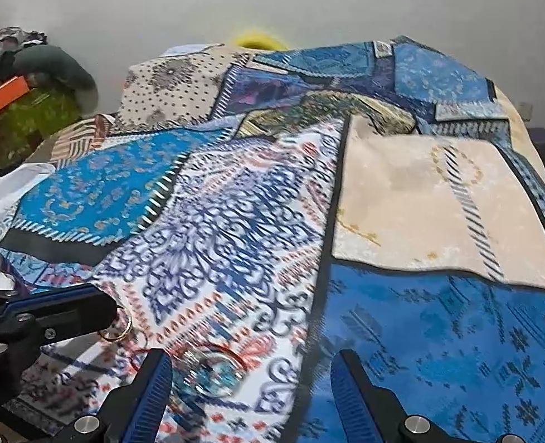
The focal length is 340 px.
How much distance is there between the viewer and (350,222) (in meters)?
0.222

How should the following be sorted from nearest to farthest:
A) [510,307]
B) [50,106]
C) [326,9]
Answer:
1. [510,307]
2. [326,9]
3. [50,106]

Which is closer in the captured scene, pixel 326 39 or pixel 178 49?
pixel 178 49

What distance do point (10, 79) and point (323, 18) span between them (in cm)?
140.3

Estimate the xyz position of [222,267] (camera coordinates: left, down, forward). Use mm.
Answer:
(27, 24, 182)

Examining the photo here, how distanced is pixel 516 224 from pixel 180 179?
0.978ft

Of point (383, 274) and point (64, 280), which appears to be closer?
point (383, 274)

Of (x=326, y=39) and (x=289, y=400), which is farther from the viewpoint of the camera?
(x=326, y=39)

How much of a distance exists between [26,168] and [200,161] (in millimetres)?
898

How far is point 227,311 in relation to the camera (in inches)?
6.36

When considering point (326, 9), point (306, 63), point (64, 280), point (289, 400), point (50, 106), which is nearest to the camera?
point (289, 400)

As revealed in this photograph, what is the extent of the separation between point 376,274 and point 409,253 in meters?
0.032

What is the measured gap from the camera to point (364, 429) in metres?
0.075

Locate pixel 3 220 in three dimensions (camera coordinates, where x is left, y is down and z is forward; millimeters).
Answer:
(345, -16, 347)

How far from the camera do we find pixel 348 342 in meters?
0.141

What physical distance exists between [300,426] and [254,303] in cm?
6.7

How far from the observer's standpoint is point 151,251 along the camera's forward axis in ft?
0.648

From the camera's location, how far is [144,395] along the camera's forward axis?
0.082 meters

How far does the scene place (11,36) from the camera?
1.173 m

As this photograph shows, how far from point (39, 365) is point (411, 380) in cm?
19.0

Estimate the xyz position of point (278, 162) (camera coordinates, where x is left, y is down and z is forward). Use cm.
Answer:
(-0.5, -4.4, 25.2)

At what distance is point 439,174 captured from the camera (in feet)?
0.886

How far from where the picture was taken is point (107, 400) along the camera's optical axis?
77mm
